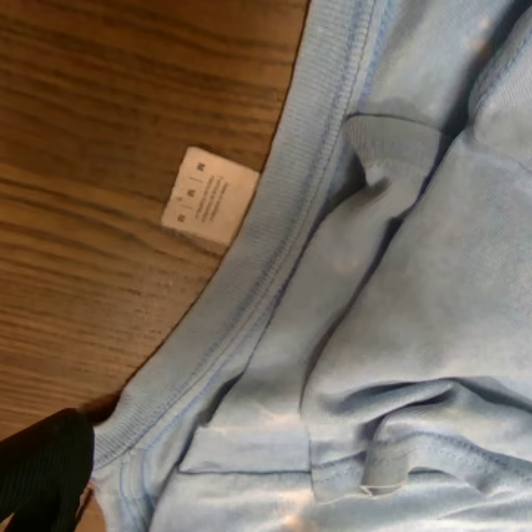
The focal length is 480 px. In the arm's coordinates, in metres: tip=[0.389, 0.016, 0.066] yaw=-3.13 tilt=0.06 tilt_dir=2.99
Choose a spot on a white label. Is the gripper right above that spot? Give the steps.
White label: at (213, 189)
Going straight down, the gripper lands at: (306, 277)
Offset right in the image ≈ -0.028 m
Offset up in the image ≈ 0.028 m
Image right, in the arm's axes = (cos(yaw), sin(yaw)) = (cos(-3.13), sin(-3.13)) = (-1.000, -0.012)
Image up, in the arm's axes = (-sin(yaw), cos(yaw)) = (0.012, -1.000)
Move = offset right × image right + offset up × image up = -0.028 × (-1.000, -0.012) + 0.028 × (0.012, -1.000) = (0.028, -0.028) m
Goal = tip + move = (0.389, 0.016) + (0.028, -0.028) = (0.417, -0.012) m
Distance to move = √(0.028² + (-0.028)²) = 0.040 m
Lined up (within 0.02 m)? 0.040 ≥ 0.02, so no
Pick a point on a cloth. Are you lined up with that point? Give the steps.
Cloth: at (500, 274)
Going straight down, the gripper lands at: (306, 277)
Offset right in the image ≈ 0.058 m
Offset up in the image ≈ 0.006 m
Image right, in the arm's axes = (cos(yaw), sin(yaw)) = (cos(-3.13), sin(-3.13)) = (-1.000, -0.012)
Image up, in the arm's axes = (-sin(yaw), cos(yaw)) = (0.012, -1.000)
Move = offset right × image right + offset up × image up = 0.058 × (-1.000, -0.012) + 0.006 × (0.012, -1.000) = (-0.058, -0.007) m
Goal = tip + move = (0.389, 0.016) + (-0.058, -0.007) = (0.331, 0.009) m
Distance to move = √((-0.058)² + (-0.007)²) = 0.058 m
Lined up (within 0.02 m)? 0.058 ≥ 0.02, so no
